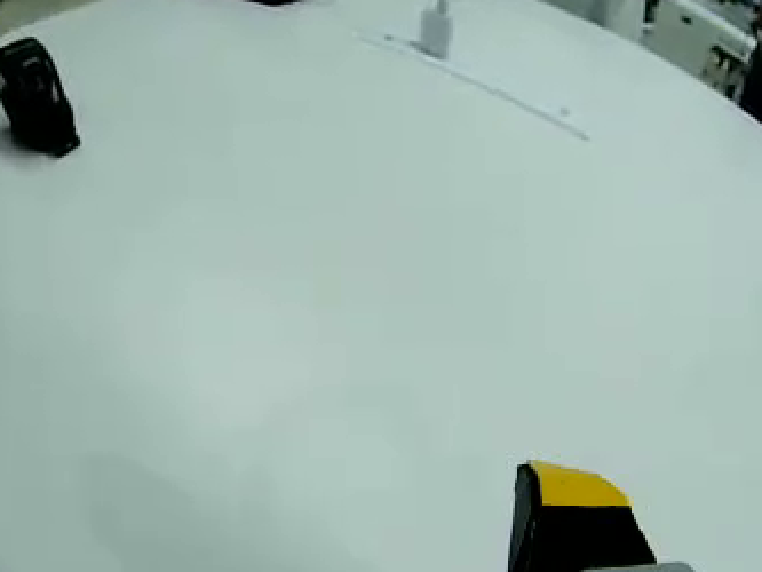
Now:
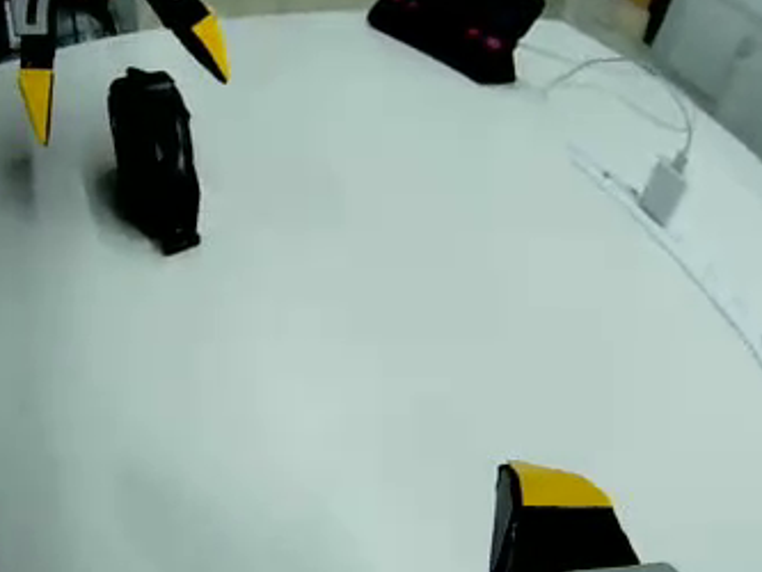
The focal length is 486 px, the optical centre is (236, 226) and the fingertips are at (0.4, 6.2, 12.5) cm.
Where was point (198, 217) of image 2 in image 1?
[75, 125]
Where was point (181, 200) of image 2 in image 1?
[60, 121]
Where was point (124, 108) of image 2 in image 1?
[5, 65]
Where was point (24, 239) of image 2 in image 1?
out of view
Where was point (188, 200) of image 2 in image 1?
[65, 118]
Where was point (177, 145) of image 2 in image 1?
[49, 77]
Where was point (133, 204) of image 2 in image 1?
[25, 132]
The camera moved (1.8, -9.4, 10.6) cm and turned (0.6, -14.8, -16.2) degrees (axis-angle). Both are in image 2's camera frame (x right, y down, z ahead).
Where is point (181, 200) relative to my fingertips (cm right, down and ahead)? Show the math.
Same point in image 1: (60, 121)
Lens distortion: too large to triangulate
Estimated depth: about 29.8 cm
Right of the camera = (x - centre x) * depth / focal length = (181 - 236) * 29.8 / 486 = -3.4 cm
Down from the camera = (y - centre y) * depth / focal length = (200 - 226) * 29.8 / 486 = -1.6 cm
Offset = (right, down, depth) - fingertips = (-3.4, -1.6, 29.8) - (0.4, 6.2, 12.5) = (-3.8, -7.8, 17.3) cm
Between the fingers? no
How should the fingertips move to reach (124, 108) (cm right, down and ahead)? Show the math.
Same point in image 1: (5, 65)
Lens distortion: too large to triangulate
Estimated depth: about 29.1 cm
Right of the camera: about -6.9 cm
Down from the camera: about -7.3 cm
Offset = (right, down, depth) - fingertips = (-6.9, -7.3, 29.1) - (0.4, 6.2, 12.5) = (-7.3, -13.5, 16.6) cm
Between the fingers? no
